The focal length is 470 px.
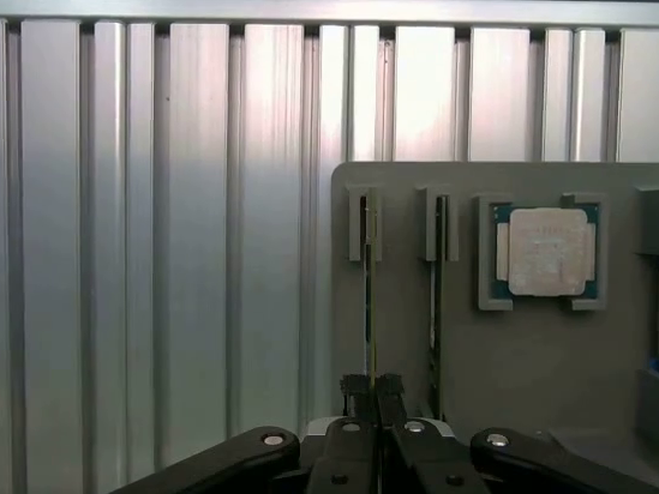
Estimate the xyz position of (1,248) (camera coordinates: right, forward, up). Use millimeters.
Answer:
(-177, 256, -1)

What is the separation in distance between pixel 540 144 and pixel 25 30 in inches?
11.03

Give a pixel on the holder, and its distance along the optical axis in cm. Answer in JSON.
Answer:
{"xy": [532, 361], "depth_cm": 24.3}

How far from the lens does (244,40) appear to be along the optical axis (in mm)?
254

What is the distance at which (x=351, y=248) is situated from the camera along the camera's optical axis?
225mm

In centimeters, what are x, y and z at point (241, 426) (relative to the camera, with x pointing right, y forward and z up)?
(-4.7, 25.7, -9.7)

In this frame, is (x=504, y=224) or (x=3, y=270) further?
(x=3, y=270)

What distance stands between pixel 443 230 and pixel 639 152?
0.122 m

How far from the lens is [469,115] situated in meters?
0.246

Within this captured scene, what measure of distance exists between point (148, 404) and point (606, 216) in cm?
25.8

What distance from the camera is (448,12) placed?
245 mm

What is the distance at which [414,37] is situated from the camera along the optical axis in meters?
0.246

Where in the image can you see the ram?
(369, 296)

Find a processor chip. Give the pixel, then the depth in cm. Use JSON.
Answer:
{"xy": [546, 252], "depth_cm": 22.8}

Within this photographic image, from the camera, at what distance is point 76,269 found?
0.256m

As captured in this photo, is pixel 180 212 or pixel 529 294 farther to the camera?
pixel 180 212

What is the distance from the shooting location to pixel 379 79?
24.9 cm

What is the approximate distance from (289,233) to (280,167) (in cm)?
3.5

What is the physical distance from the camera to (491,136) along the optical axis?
24.7 centimetres
